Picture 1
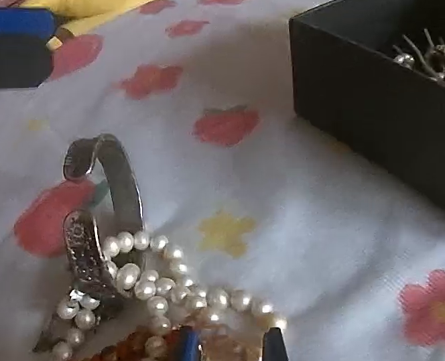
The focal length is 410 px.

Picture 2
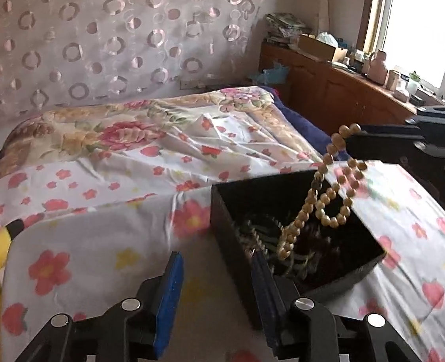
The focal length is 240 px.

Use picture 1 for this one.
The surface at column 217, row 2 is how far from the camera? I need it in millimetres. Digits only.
359

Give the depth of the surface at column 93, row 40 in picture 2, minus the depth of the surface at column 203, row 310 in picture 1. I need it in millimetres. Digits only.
1224

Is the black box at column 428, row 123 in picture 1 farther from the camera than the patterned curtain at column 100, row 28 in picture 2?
Nope

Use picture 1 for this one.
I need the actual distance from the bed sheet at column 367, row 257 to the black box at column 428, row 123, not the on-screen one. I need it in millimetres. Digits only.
58

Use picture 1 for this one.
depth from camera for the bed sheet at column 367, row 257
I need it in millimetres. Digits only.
152

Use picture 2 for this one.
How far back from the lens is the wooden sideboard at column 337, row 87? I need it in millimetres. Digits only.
1451

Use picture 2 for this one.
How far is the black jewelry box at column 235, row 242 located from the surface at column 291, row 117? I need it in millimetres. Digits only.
1110

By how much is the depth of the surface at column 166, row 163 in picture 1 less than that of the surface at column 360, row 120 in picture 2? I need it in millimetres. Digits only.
1151

